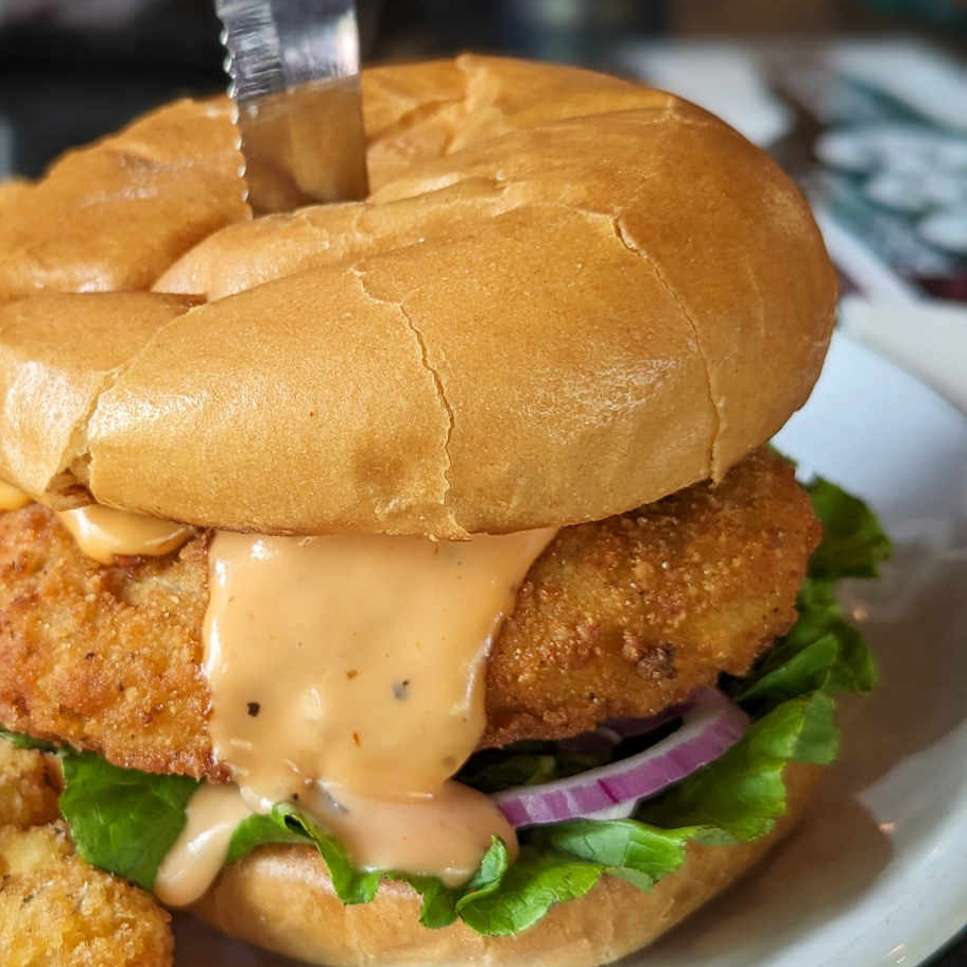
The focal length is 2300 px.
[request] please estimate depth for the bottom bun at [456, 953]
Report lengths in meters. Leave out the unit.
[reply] 0.291
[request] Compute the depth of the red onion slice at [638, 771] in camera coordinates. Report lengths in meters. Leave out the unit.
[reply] 0.298
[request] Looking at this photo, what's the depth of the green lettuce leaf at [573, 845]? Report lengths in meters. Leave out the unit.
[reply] 0.294
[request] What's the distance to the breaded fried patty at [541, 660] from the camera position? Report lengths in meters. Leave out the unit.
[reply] 0.286
